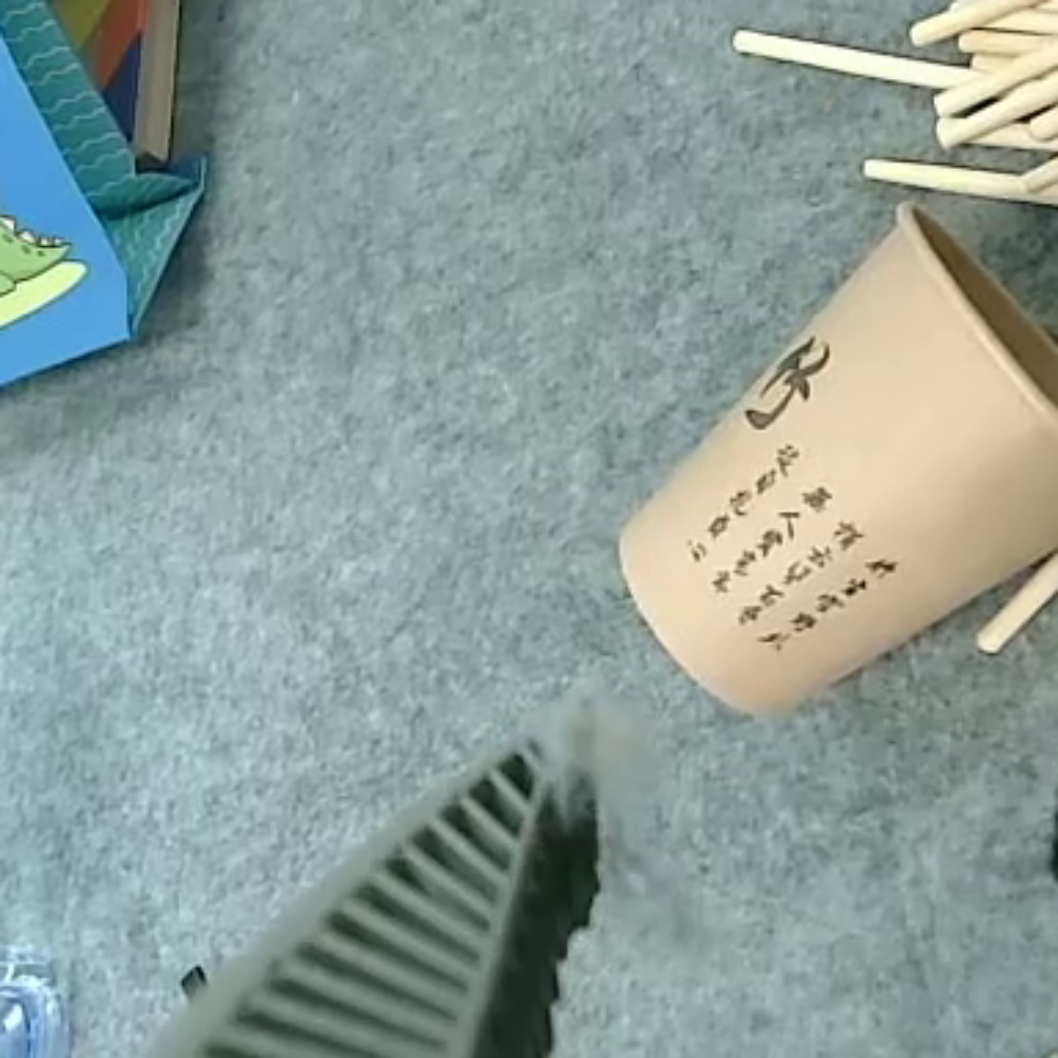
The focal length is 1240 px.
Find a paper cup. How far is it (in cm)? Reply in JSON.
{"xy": [924, 444], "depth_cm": 21.2}
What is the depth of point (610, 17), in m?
0.370
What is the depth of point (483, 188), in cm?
37.8
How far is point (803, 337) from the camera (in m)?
0.239
